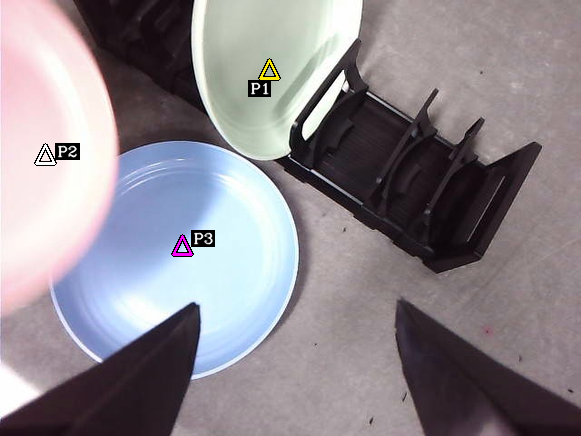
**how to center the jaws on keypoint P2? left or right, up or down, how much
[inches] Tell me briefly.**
That's 6.1 inches left and 0.7 inches up.

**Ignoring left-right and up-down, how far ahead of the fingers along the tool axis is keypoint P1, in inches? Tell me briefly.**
It's 10.4 inches.

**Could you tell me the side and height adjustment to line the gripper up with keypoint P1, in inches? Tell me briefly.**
1.0 inches left and 2.5 inches up, roughly.

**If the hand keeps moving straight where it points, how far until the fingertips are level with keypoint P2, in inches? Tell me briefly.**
5.6 inches in the pointing direction.

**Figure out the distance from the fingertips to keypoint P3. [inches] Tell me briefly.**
That's about 10.3 inches.

